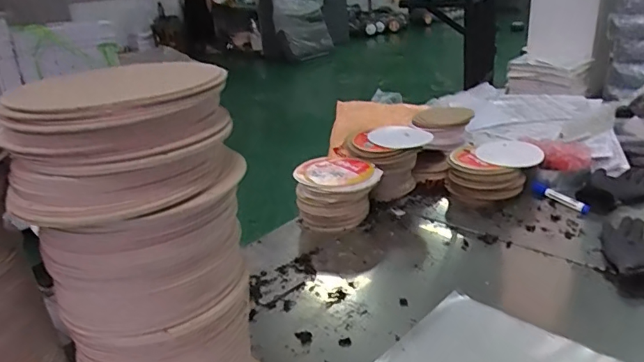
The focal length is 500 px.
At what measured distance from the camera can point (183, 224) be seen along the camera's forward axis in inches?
14.80

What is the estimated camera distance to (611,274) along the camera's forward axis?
0.775 m

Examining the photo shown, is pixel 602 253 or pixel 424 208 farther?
pixel 424 208

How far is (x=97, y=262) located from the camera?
36.1cm

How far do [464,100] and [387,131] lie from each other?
0.722 metres

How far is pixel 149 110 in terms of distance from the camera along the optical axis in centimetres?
34.2

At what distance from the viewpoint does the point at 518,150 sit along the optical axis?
1.063 m

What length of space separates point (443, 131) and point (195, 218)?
96.1 cm

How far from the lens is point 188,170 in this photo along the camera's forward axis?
367 mm

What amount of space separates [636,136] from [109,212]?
3.799 feet

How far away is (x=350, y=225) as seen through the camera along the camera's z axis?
0.954 m

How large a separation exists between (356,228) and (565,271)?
0.370m

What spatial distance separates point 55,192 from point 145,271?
0.274 ft

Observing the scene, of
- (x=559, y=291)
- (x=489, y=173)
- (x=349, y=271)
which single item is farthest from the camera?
(x=489, y=173)

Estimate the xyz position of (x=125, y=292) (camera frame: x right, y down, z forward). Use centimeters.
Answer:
(-14.8, 8.4, 38.0)

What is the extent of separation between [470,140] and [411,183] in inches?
13.64

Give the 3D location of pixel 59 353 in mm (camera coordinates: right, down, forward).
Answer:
(-238, 156, 456)

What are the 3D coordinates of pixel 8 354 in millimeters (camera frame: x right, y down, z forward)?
(-251, 139, 405)

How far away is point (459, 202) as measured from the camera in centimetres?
103.1

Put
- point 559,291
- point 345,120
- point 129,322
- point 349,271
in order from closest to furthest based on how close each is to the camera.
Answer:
1. point 129,322
2. point 559,291
3. point 349,271
4. point 345,120

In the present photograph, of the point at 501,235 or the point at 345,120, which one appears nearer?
the point at 501,235

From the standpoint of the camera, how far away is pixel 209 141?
382 millimetres

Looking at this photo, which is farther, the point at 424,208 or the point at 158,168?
the point at 424,208
